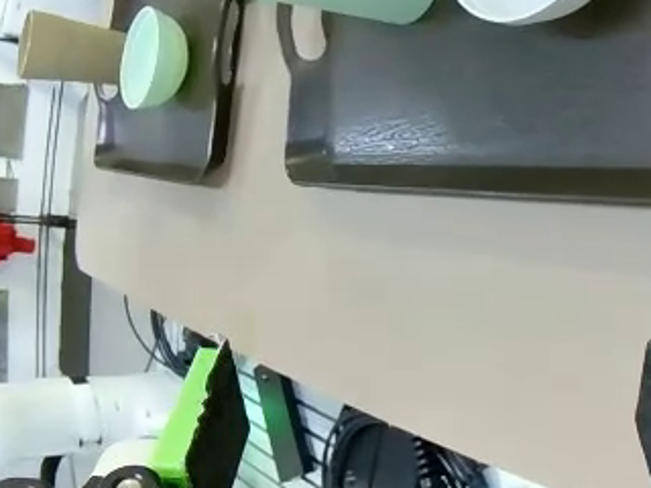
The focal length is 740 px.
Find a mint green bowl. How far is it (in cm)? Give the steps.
Location: (157, 55)
Opposite edges: (143, 107), (166, 14)
Span in pixels = √((166 - 143)² + (107 - 14)²) = 96 px
Real span ≈ 10.1 cm
Depth = focal length · real span / span in pixels = 740 · 10.1 / 96 = 77.9 cm
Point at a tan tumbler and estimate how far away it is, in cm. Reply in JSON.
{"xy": [62, 49], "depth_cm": 80.6}
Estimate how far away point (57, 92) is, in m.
3.712
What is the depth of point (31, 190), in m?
3.692
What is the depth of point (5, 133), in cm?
356.5
